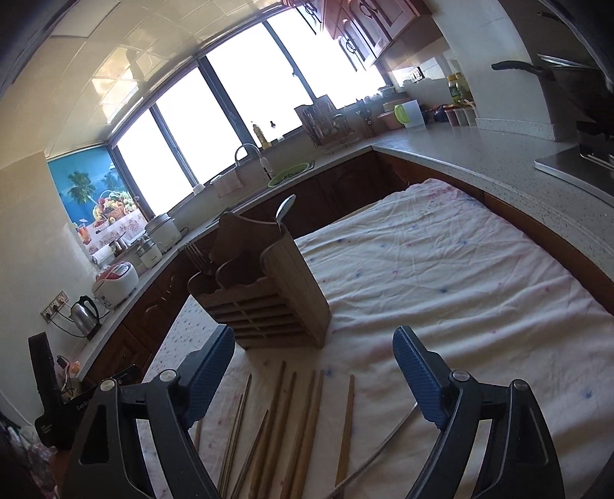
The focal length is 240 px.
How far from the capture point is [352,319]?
297 millimetres

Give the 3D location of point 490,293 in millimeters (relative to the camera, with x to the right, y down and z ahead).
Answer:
(200, 34, 208)

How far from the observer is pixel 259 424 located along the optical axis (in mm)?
218

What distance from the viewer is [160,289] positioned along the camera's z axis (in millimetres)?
1222

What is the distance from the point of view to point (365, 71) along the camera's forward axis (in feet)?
3.809

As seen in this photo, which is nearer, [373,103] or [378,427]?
[378,427]

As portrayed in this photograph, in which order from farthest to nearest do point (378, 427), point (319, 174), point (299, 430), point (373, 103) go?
point (373, 103) → point (319, 174) → point (299, 430) → point (378, 427)

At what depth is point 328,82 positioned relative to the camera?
4.996 feet

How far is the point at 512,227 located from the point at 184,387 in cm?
41.5

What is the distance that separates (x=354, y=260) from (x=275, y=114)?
180.5 cm

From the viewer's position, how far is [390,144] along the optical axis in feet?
2.967

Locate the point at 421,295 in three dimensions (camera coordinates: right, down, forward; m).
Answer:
(0.135, 0.039, 0.267)

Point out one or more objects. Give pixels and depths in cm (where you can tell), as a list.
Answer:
- wok (576,77)
- thin metal utensil (384,445): 14.8 cm
- spoon (286,207): 25.3 cm

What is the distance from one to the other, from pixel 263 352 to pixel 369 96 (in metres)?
1.862

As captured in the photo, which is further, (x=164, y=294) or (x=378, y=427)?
(x=164, y=294)

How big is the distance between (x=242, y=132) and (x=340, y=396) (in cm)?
207.6

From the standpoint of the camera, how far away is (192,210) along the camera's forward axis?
1.929 meters

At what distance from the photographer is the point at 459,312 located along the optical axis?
0.712ft
